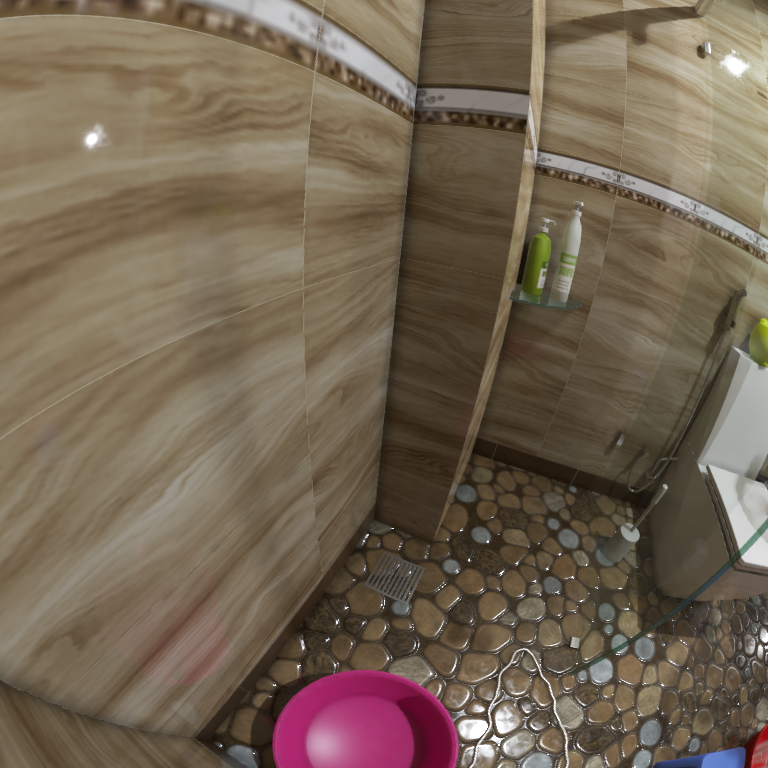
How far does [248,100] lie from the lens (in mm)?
240

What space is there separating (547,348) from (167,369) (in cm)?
121.5

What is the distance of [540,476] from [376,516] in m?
0.787

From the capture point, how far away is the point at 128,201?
18.7cm

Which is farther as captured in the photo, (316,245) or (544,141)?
(544,141)

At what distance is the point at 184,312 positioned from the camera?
282 mm

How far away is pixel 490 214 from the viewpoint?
1.913 feet

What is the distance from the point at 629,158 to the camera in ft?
2.401

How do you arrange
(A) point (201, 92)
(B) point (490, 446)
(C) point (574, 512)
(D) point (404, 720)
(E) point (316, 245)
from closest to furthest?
(A) point (201, 92) → (E) point (316, 245) → (D) point (404, 720) → (C) point (574, 512) → (B) point (490, 446)

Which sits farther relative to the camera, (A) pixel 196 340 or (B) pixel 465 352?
(B) pixel 465 352

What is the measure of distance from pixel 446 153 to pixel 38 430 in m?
0.743

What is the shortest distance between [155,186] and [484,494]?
1.400 meters

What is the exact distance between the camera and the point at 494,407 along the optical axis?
4.517 feet

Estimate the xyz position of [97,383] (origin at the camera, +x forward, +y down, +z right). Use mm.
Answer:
(213, 0, -238)

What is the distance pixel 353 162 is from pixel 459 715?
48.83 inches

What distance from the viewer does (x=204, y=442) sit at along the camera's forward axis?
0.352m

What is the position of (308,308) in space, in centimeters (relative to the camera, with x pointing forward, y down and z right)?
(47.0, -10.8, -10.8)

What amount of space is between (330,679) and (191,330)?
776 millimetres

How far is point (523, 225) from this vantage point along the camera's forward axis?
2.758 ft

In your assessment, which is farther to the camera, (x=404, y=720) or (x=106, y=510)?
(x=404, y=720)

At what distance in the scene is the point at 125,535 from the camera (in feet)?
0.852

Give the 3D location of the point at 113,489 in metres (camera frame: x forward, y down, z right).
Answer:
(0.243, 0.101, -0.260)

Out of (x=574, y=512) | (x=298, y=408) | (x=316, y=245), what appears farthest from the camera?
(x=574, y=512)
